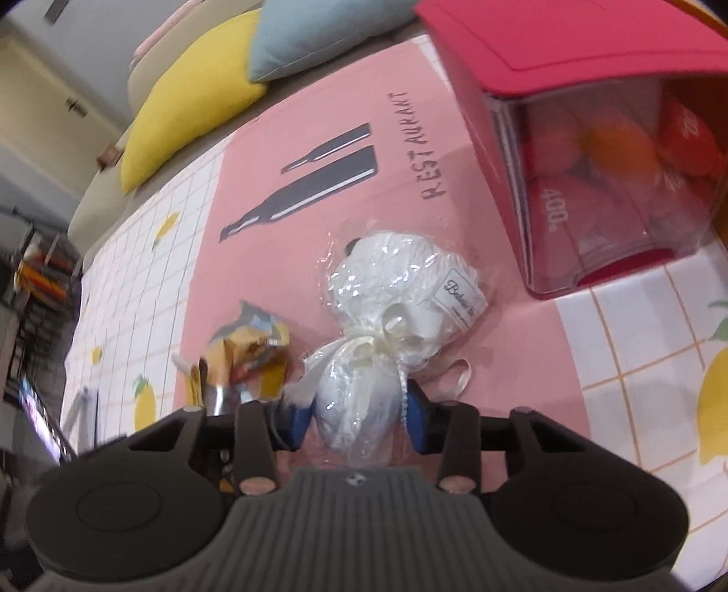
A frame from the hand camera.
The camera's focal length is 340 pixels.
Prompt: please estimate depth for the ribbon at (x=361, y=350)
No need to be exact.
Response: Roughly 12 cm from the viewpoint.

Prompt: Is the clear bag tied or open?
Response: The clear bag is tied with a white ribbon.

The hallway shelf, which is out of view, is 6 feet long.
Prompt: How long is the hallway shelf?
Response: 6 feet long.

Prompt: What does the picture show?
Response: A gripper reaches toward a clear bag tied with a white ribbon, lying on a pink placemat on a table.

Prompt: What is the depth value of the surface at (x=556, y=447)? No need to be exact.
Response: Estimated at 7 cm.

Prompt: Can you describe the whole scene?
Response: A black gripper with blue parts at its fingertips is over a table with a lemon-patterned, white checked cover and a pink placemat printed with bottles. A wrapped white bag lies on the placemat, with a crumpled shiny wrapper to its left and a red box with a clear window at the upper right. Yellow and blue cushions sit on a seat in the background.

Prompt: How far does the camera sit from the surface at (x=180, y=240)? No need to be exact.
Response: Somewhere near 37 cm.

